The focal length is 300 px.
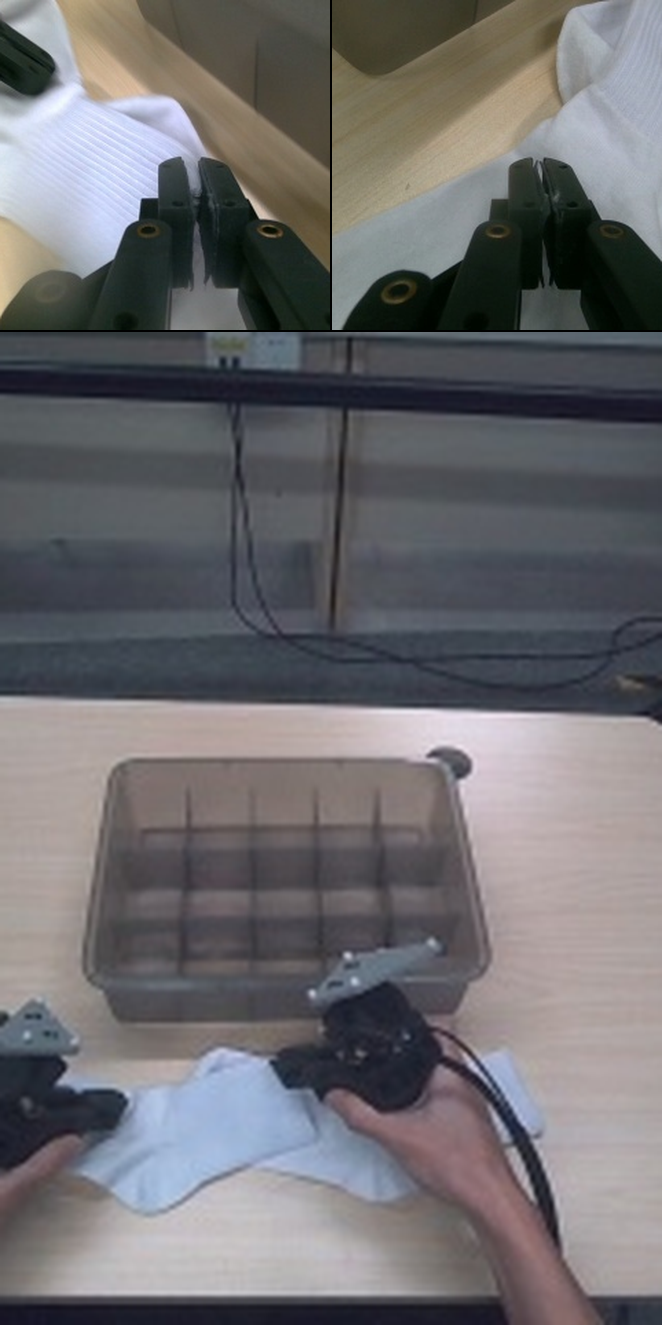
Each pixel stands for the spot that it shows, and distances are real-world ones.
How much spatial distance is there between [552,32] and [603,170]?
0.283 feet

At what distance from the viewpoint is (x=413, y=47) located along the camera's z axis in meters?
0.124

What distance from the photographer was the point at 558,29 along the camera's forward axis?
152 mm

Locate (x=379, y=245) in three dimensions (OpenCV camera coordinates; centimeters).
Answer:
(-3.9, 2.7, 10.1)

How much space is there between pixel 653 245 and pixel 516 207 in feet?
0.162

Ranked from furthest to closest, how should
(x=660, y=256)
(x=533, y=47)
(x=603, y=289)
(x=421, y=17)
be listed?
1. (x=533, y=47)
2. (x=421, y=17)
3. (x=660, y=256)
4. (x=603, y=289)

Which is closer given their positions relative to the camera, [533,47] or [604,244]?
[604,244]

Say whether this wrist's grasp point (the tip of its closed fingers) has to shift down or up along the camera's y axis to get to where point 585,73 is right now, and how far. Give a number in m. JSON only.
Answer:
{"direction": "up", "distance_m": 0.050}

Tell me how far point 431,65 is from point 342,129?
4.6 cm

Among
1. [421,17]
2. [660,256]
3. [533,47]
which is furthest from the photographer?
[533,47]

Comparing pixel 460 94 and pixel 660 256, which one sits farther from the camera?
pixel 460 94

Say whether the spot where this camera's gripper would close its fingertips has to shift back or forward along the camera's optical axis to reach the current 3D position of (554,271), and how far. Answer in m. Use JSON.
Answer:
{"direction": "back", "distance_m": 0.037}

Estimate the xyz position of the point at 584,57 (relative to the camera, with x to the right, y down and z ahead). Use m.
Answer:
(0.041, -0.051, 0.138)

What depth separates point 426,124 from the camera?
4.76 inches

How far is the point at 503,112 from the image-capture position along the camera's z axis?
0.128 metres

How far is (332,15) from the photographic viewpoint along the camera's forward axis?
0.313ft

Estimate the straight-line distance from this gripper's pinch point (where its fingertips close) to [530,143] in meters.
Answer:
0.018

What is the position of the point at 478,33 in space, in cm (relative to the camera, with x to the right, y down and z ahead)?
(-0.9, -6.3, 14.3)

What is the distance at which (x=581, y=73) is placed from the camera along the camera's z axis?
137 millimetres

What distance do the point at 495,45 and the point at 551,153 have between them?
0.068 m

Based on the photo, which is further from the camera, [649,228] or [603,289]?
[649,228]

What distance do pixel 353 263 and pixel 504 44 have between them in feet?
0.367

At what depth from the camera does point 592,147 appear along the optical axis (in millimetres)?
102

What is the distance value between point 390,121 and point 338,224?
42mm

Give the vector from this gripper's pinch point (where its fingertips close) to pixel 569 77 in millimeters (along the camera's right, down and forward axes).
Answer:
(20, -49, 26)

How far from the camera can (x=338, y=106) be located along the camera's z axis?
119 mm

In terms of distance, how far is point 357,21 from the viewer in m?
0.098
